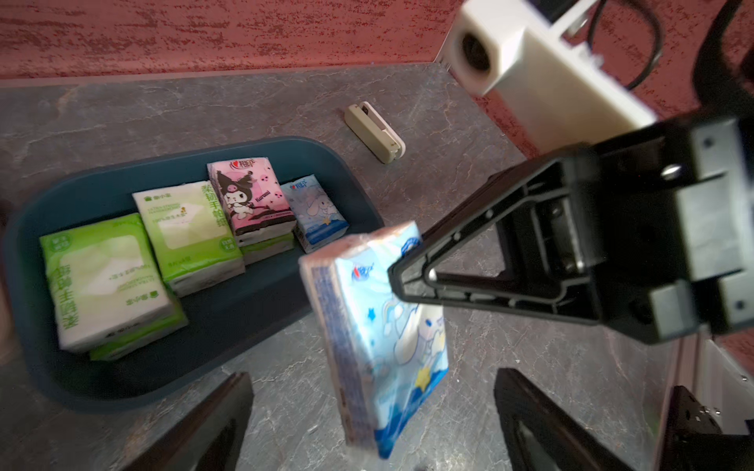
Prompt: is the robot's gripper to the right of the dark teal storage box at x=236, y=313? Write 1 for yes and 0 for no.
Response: 1

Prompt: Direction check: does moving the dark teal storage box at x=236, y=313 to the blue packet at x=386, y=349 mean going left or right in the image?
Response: right

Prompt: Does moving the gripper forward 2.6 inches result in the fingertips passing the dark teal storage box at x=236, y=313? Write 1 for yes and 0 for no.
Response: 0

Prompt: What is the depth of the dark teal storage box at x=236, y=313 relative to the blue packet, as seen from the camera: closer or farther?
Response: farther

